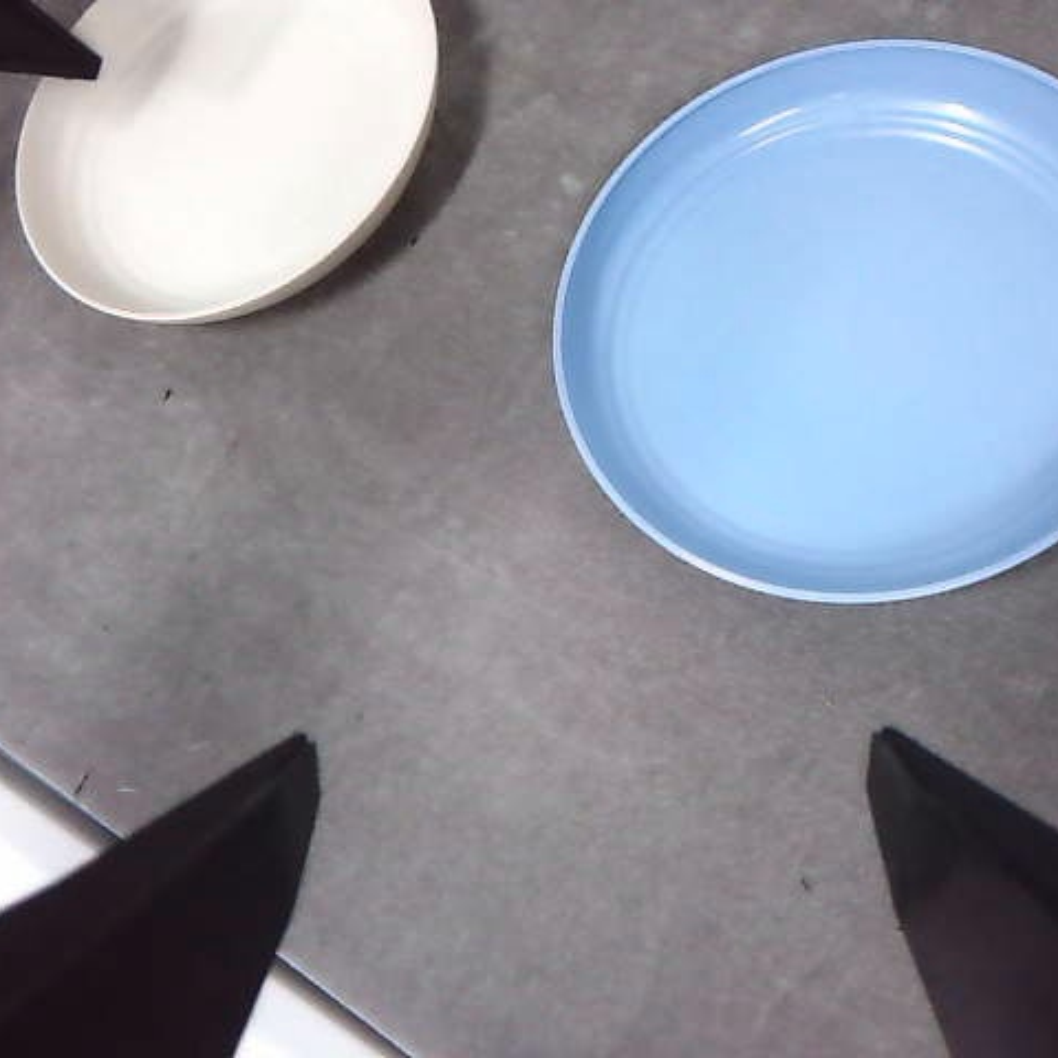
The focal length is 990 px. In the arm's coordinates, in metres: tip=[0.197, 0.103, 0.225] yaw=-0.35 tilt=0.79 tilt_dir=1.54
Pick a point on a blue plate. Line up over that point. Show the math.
Blue plate: at (873, 307)
Going straight down, the gripper lands at: (791, 851)
Error right in the image ≈ 0.041 m
Error up in the image ≈ 0.177 m
Image right, in the arm's axes = (cos(yaw), sin(yaw)) = (cos(-0.35), sin(-0.35)) = (0.939, -0.343)
Image up, in the arm's axes = (-sin(yaw), cos(yaw)) = (0.343, 0.939)
Move = error right * image right + error up * image up = 0.041 * (0.939, -0.343) + 0.177 * (0.343, 0.939) = (0.099, 0.152) m
New position = tip + move = (0.197, 0.103) + (0.099, 0.152) = (0.296, 0.255) m
Length of the move = sqrt(0.099^2 + 0.152^2) = 0.181 m
Lined up before moving (within 0.02 m)? 0.181 >= 0.02, so no
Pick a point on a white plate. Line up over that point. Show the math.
White plate: at (221, 157)
Going straight down, the gripper lands at: (791, 851)
Error right in the image ≈ -0.226 m
Error up in the image ≈ 0.292 m
Image right, in the arm's axes = (cos(yaw), sin(yaw)) = (cos(-0.35), sin(-0.35)) = (0.939, -0.343)
Image up, in the arm's axes = (-sin(yaw), cos(yaw)) = (0.343, 0.939)
Move = error right * image right + error up * image up = -0.226 * (0.939, -0.343) + 0.292 * (0.343, 0.939) = (-0.112, 0.352) m
New position = tip + move = (0.197, 0.103) + (-0.112, 0.352) = (0.085, 0.455) m
Length of the move = sqrt((-0.112)^2 + 0.352^2) = 0.369 m
Lined up before moving (within 0.02 m)? 0.369 >= 0.02, so no
